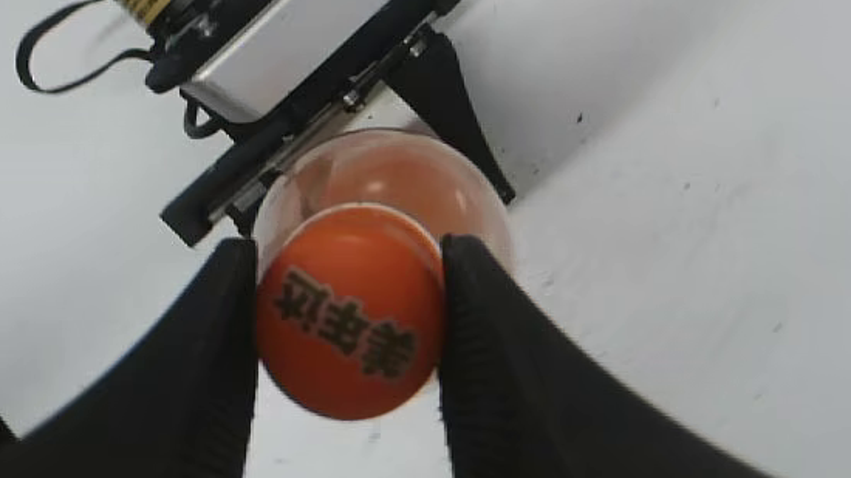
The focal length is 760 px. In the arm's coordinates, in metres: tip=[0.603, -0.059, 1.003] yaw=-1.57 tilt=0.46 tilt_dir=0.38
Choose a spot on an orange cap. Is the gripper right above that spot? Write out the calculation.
Orange cap: pixel (350, 303)
Going straight down, the gripper lands at: (351, 302)
Offset right in the picture ≈ 0.002 m
Offset up in the picture ≈ 0.003 m
Picture right, in the arm's axes = (cos(yaw), sin(yaw)) = (cos(-1.57), sin(-1.57)) = (0.001, -1.000)
Picture up, in the arm's axes = (-sin(yaw), cos(yaw)) = (1.000, 0.001)
Move = offset right * picture right + offset up * picture up = 0.002 * (0.001, -1.000) + 0.003 * (1.000, 0.001) = (0.003, -0.002) m
Goal = tip + move = (0.603, -0.059) + (0.003, -0.002) = (0.606, -0.061) m
Length of the move = sqrt(0.003^2 + (-0.002)^2) = 0.004 m
Lined up (within 0.02 m)? 0.004 < 0.02, so yes
